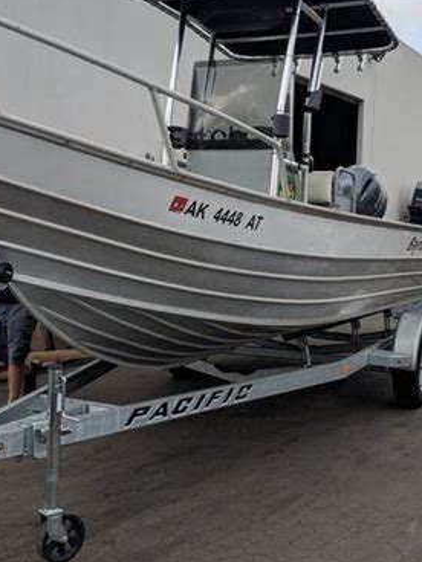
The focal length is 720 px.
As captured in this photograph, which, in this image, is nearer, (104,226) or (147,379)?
(104,226)

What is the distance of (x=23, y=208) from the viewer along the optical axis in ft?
9.21

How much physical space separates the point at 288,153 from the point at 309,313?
39.5 inches

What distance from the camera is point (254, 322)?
383 centimetres

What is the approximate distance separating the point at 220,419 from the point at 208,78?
2.41m

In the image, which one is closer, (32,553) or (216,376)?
(32,553)

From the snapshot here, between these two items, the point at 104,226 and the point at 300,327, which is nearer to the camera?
the point at 104,226

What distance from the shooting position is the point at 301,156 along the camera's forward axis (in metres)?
4.62

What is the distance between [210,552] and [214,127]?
2.57m

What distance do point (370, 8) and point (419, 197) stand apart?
495 inches

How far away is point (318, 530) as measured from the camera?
3431 millimetres

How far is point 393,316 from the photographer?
6.87m

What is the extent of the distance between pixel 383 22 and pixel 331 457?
116 inches

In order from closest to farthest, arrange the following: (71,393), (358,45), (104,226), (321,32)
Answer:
(104,226) → (71,393) → (321,32) → (358,45)

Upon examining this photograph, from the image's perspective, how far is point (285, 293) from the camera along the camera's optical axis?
153 inches

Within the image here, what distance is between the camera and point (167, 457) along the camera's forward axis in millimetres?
4404

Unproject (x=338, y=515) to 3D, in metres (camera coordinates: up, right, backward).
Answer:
(-1.15, 0.63, -3.59)

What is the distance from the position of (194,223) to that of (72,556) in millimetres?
1471

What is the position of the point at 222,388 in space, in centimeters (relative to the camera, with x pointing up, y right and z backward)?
(-54, 6, -367)

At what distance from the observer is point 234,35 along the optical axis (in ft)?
16.1

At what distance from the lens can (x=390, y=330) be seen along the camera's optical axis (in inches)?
234

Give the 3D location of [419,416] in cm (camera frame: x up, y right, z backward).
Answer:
(-98, 153, -529)

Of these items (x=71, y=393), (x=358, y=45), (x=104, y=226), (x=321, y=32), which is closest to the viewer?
(x=104, y=226)
